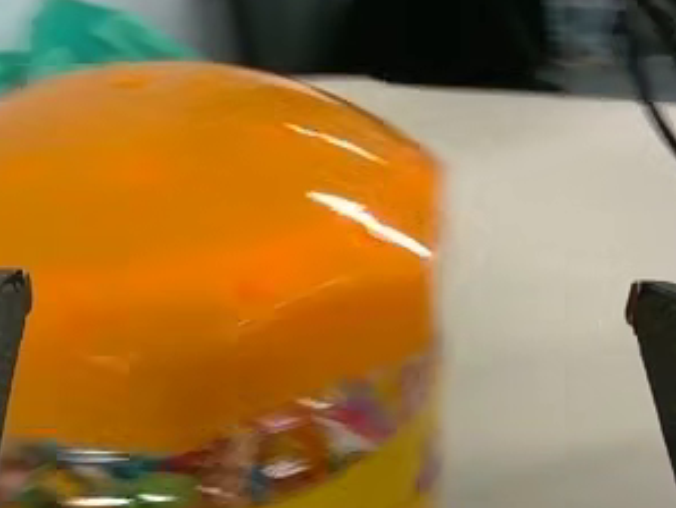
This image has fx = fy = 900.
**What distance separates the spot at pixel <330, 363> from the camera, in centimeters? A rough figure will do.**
~16 centimeters

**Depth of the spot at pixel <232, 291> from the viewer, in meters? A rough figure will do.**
~0.15 meters

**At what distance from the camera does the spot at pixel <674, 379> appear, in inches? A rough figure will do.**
~4 inches

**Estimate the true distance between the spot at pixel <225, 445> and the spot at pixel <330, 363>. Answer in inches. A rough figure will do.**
~1 inch

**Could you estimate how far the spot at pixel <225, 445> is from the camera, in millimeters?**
~155 millimeters

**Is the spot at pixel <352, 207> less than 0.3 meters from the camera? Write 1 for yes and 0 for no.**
1

